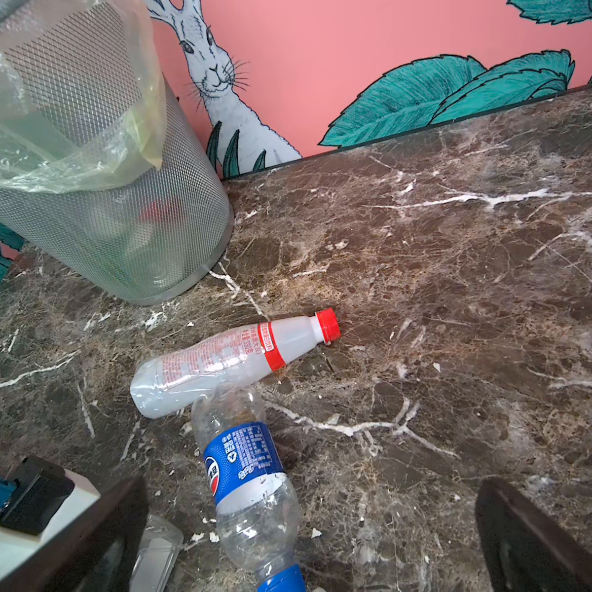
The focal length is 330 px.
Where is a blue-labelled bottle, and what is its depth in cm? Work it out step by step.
Location: (255, 496)
Edges: (214, 499), (289, 481)
Span in pixels = sqrt((289 - 214)^2 + (499 - 481)^2) = 77 px
Real span: about 5.6 cm
Depth = focal length * real span / span in pixels = 330 * 5.6 / 77 = 24.0 cm
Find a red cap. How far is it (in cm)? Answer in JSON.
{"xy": [328, 317], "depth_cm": 32.2}
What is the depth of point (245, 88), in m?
0.475
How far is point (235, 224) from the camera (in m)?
0.487
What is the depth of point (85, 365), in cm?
43.9
